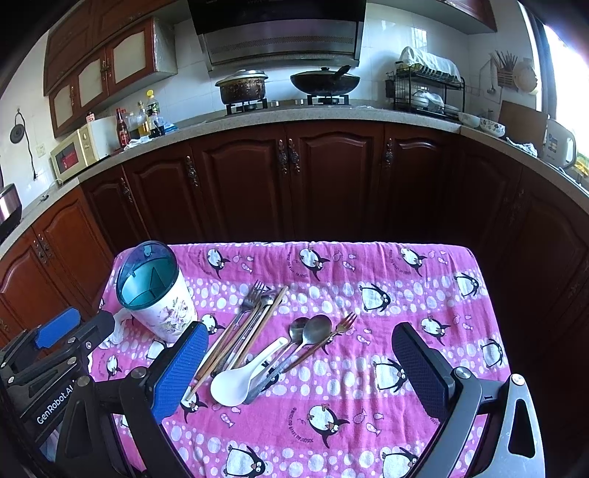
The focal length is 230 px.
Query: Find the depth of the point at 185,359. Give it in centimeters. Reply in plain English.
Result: In this image, the depth of the point at 185,359 is roughly 8.5 centimeters.
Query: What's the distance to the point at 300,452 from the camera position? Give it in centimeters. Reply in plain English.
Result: Measured from the camera, the point at 300,452 is 20.2 centimeters away.
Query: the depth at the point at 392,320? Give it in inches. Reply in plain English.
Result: The point at 392,320 appears at a camera distance of 13.5 inches.
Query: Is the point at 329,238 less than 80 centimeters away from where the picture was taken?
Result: no
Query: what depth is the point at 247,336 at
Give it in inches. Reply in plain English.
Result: The depth of the point at 247,336 is 13.5 inches.
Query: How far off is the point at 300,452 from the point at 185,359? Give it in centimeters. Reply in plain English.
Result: The point at 185,359 and the point at 300,452 are 22.7 centimeters apart.
